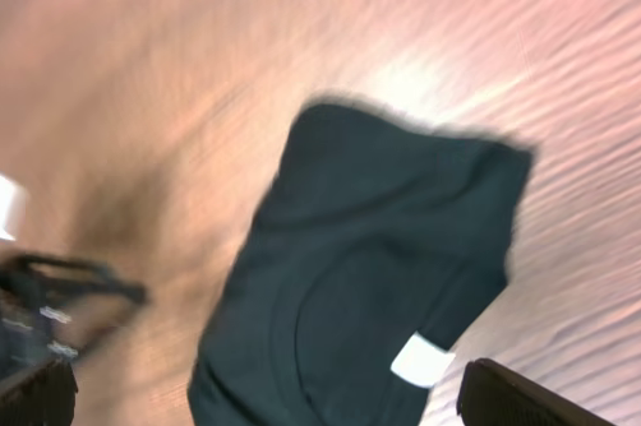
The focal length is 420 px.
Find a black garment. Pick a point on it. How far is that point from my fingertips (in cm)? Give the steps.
Where the fingertips would meet: pixel (265, 379), depth ≈ 9.5 cm
Black garment: pixel (368, 267), depth ≈ 29.5 cm
Ahead = object depth - fingertip depth = 29.5 - 9.5 = 20.0 cm
Right of the fingertips ≈ 7.2 cm
Down from the fingertips ≈ -0.7 cm
Straight-line distance = √(ahead² + right² + down²) = √(20.0² + 7.2² + (-0.7)²) = 21.3 cm
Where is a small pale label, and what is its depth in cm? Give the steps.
Pixel: (422, 361)
Edges: (402, 349), (442, 375)
Span in the image = √((442 - 402)² + (375 - 349)²) = 48 px
Physical span ≈ 3.2 cm
Depth = focal length × physical span / span in the image = 420 × 3.2 / 48 = 28.0 cm
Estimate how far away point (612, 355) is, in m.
0.263
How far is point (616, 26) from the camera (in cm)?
26.0
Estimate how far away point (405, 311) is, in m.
0.286
